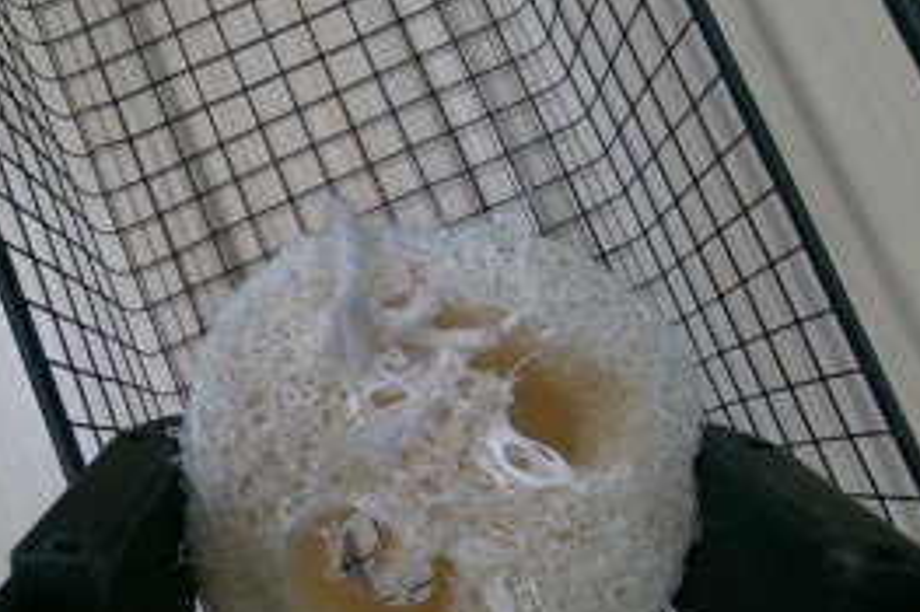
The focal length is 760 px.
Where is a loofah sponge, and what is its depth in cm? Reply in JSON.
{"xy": [439, 431], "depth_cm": 7.0}
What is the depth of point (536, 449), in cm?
7.1
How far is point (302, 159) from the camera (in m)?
0.23
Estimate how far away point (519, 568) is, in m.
0.07
